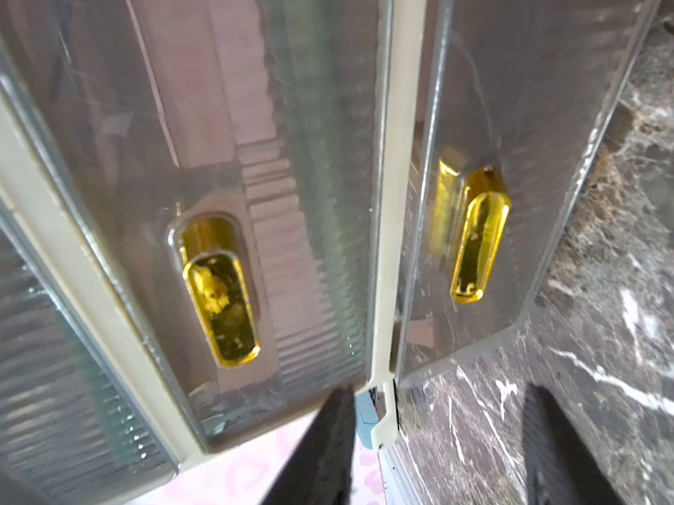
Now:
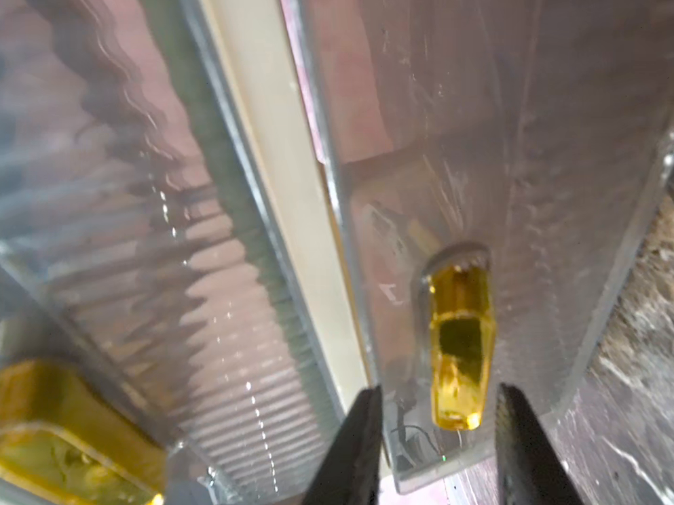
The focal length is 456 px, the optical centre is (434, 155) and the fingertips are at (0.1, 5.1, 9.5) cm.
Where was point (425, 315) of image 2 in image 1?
[460, 205]
